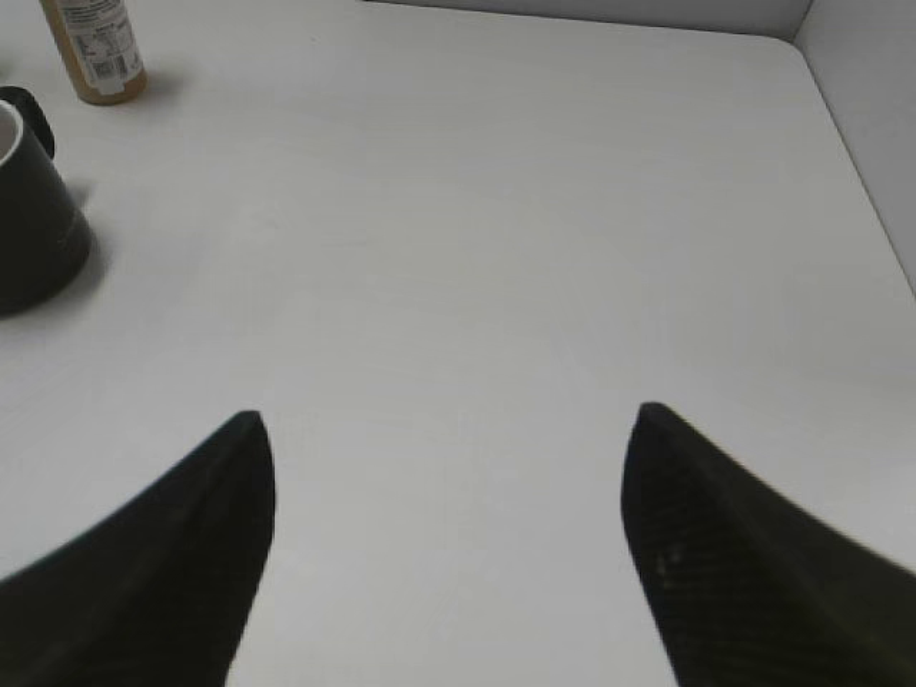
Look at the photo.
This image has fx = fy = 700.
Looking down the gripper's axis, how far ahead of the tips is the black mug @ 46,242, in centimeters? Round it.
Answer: approximately 27 centimeters
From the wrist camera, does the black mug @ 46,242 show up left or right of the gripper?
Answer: left
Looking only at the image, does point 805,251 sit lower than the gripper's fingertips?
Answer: no
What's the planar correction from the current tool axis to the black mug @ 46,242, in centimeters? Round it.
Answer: 21 centimeters to the left, 5 centimeters down
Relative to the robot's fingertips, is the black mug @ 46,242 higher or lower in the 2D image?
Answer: higher
